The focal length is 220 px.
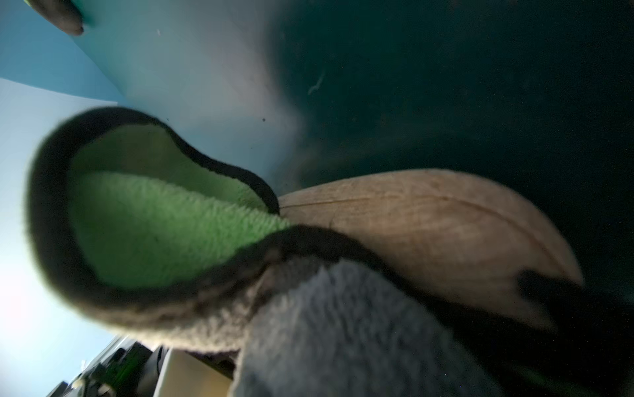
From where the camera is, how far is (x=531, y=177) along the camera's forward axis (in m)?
0.053

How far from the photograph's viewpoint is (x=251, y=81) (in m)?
0.101

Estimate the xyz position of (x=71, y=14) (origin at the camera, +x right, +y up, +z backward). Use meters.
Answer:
(-0.246, 0.170, -0.224)

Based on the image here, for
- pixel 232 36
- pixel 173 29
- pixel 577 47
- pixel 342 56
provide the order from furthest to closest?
pixel 173 29
pixel 232 36
pixel 342 56
pixel 577 47

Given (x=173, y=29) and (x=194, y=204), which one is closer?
(x=194, y=204)

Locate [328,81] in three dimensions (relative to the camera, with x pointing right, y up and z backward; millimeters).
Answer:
(4, 34, -72)

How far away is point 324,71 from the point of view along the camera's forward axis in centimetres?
7.0

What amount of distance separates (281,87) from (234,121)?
0.065 meters

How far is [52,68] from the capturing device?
38.7 centimetres

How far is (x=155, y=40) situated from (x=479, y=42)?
180 mm

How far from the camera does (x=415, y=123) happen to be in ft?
0.204

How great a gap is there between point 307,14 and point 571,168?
2.81 inches

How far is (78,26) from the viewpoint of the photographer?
0.777ft

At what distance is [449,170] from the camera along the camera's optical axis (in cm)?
6.4

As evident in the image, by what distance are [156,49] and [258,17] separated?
12.5 cm

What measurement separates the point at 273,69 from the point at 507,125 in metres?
0.075

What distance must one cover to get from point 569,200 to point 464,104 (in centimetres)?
3.2

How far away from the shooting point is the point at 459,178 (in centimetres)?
6.1

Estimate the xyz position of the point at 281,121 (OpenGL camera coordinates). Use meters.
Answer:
(-0.016, 0.033, -0.108)

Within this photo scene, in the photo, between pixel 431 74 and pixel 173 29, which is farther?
pixel 173 29

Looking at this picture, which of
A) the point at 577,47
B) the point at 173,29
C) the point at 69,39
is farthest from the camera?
the point at 69,39

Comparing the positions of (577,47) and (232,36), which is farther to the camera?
(232,36)

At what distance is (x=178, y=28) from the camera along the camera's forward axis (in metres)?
0.112
